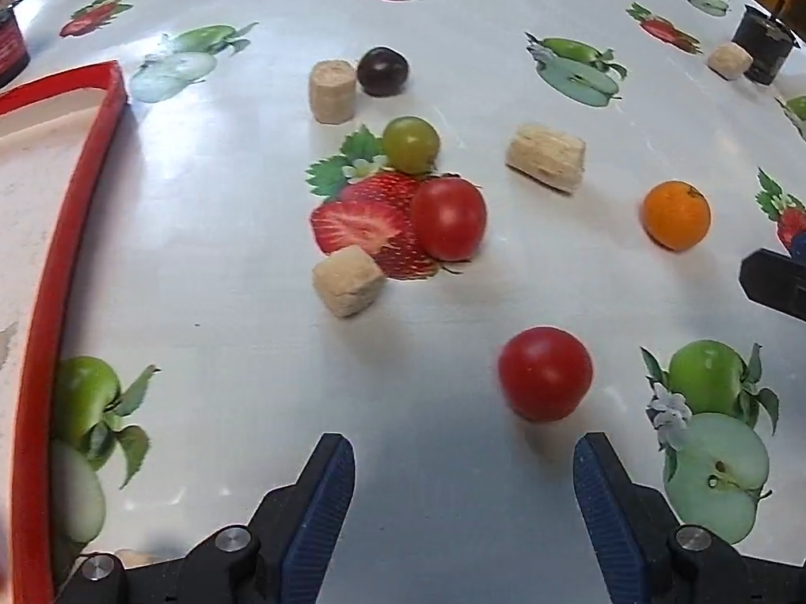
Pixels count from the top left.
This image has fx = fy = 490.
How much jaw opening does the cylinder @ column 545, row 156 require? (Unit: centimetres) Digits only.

3.7

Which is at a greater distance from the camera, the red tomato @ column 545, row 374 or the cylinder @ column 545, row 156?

cylinder

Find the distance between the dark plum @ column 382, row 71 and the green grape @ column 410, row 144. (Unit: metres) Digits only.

0.062

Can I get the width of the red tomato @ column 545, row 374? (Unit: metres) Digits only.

0.032

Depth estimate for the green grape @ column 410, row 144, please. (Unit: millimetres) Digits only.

208

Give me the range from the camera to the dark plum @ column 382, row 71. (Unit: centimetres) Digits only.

23.4

